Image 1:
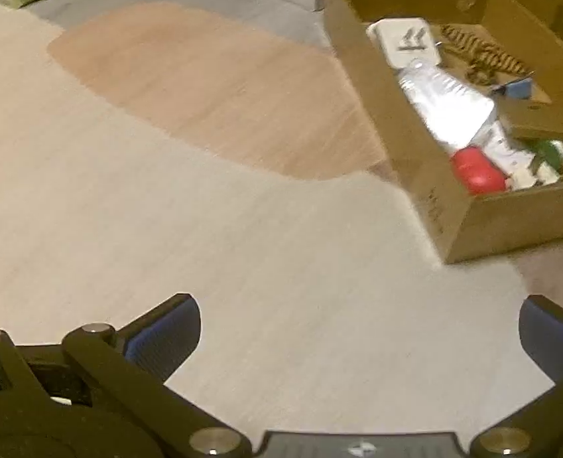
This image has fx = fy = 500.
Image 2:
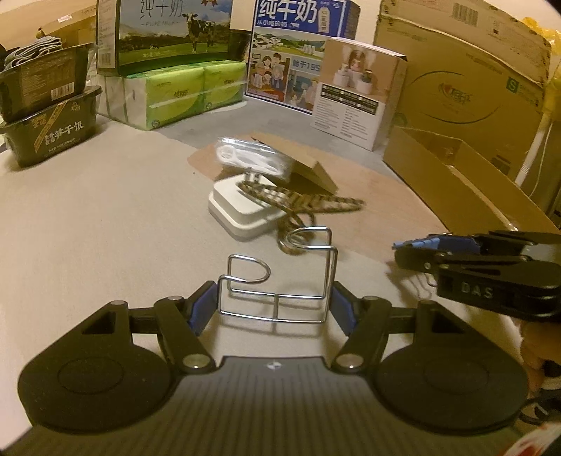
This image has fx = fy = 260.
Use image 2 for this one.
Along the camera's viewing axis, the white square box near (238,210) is 9 inches out.
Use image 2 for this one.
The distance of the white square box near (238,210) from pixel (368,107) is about 13 inches.
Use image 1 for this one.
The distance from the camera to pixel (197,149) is 15 inches.
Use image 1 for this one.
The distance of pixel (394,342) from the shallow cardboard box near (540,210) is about 5 inches.
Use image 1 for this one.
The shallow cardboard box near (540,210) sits 11 inches from the camera.
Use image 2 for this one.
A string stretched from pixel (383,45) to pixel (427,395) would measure 23 inches.
